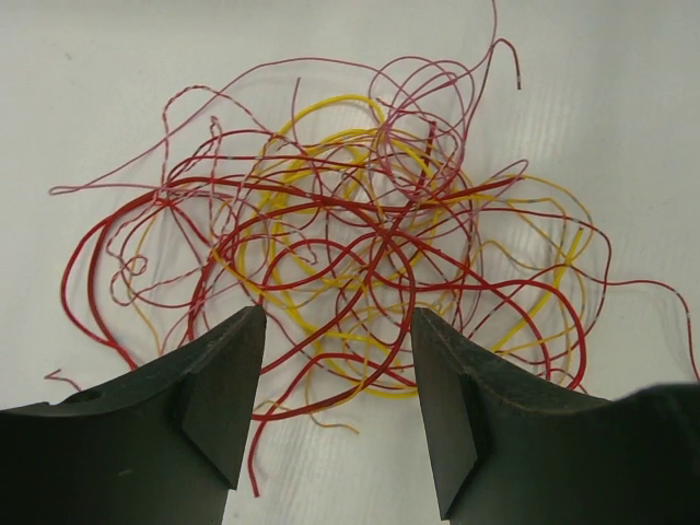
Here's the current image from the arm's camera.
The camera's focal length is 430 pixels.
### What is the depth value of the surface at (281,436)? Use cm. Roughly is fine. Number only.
24

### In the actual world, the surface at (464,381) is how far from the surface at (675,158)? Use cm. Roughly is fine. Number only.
26

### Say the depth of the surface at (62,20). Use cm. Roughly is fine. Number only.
28

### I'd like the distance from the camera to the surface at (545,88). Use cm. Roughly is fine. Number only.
26

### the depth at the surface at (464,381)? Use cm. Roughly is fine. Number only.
8

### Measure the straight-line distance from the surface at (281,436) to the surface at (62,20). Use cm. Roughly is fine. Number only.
30

